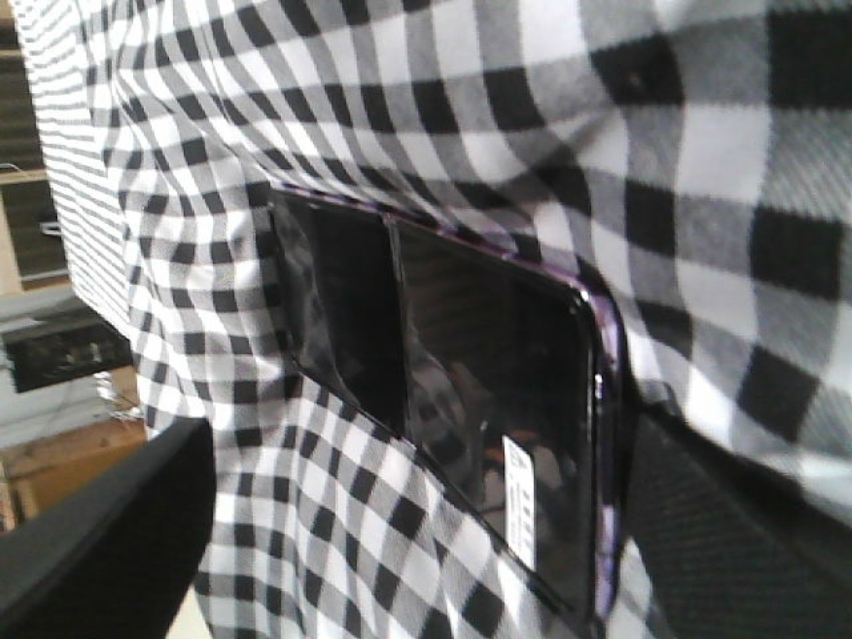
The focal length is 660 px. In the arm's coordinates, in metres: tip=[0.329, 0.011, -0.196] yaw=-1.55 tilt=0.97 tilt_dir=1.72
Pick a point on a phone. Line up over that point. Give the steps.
Phone: pixel (479, 398)
Where the gripper would land: (538, 415)
Error right in the picture ≈ -0.021 m
Error up in the picture ≈ -0.011 m (measured parallel to the ground, though from here the point appears above the landing spot)
Picture right, in the arm's axes = (cos(yaw), sin(yaw)) = (cos(-1.55), sin(-1.55)) = (0.021, -1.000)
Picture up, in the arm's axes = (-sin(yaw), cos(yaw)) = (1.000, 0.021)
Move = error right · picture right + error up · picture up = -0.021 · (0.021, -1.000) + (-0.011) · (1.000, 0.021) = (-0.011, 0.021) m
New position = tip + move = (0.329, 0.011) + (-0.011, 0.021) = (0.318, 0.032) m
Distance to move = √((-0.011)² + 0.021²) = 0.024 m
Lined up before the move (within 0.02 m)? 0.024 ≥ 0.02, so no
